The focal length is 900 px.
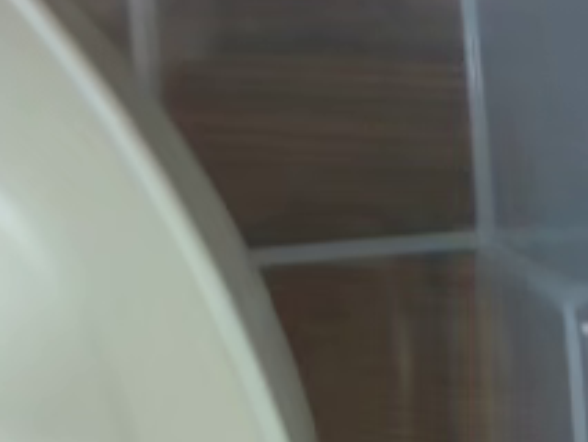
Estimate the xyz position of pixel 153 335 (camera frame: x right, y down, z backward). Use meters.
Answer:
(-0.018, 0.015, -0.120)

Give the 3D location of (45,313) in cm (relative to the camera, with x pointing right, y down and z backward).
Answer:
(-3.4, 1.3, -12.6)

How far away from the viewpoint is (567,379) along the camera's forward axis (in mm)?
181

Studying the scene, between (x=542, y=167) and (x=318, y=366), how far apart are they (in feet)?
0.205

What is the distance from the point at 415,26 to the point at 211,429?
0.104 meters

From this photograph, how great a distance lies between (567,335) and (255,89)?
0.084 meters

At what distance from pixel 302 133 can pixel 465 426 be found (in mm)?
70

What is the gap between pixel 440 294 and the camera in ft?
0.610

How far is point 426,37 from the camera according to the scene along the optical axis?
0.189 metres

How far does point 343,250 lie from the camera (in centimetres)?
19.0

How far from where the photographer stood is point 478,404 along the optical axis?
0.184m

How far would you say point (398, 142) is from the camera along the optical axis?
18.8 centimetres

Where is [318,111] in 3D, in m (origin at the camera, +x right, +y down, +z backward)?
(0.006, -0.023, -0.191)

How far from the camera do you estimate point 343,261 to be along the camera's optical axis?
0.190 meters

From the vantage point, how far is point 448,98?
187 millimetres

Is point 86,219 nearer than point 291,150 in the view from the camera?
Yes

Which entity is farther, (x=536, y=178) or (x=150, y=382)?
(x=536, y=178)

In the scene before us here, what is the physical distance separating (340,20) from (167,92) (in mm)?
41

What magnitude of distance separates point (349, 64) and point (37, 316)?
0.092 metres

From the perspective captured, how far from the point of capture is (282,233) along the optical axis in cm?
19.2
